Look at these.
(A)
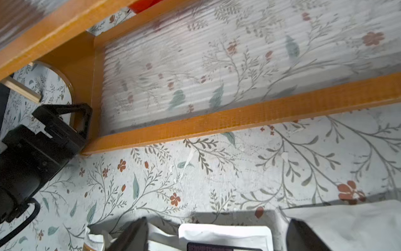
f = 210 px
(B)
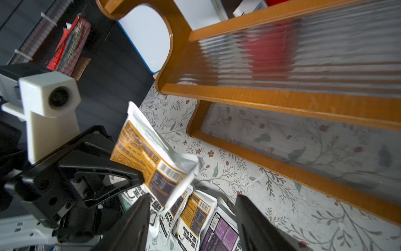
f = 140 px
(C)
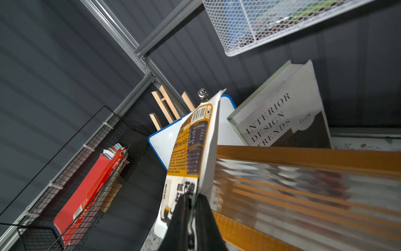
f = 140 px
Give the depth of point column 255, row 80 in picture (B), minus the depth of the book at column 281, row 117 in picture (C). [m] -0.107m
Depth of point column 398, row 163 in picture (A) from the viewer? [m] 0.153m
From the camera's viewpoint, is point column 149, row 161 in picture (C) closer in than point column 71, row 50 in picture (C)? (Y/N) N
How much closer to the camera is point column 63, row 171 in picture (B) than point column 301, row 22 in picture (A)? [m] 0.080m
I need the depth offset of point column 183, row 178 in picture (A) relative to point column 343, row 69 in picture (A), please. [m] 0.077m
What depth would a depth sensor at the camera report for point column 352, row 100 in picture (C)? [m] 0.343m
